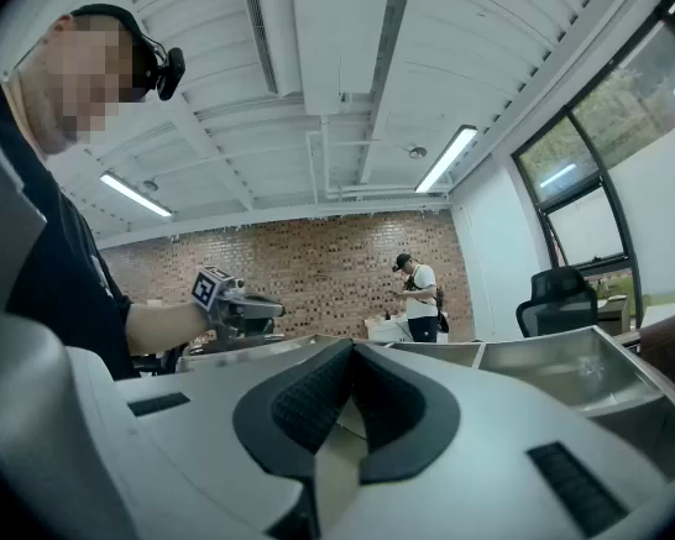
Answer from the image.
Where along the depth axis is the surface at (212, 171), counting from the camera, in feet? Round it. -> About 7 feet.
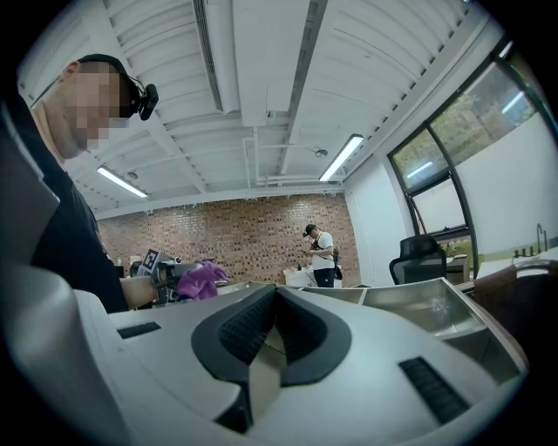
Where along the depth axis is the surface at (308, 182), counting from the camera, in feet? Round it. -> About 10 feet.
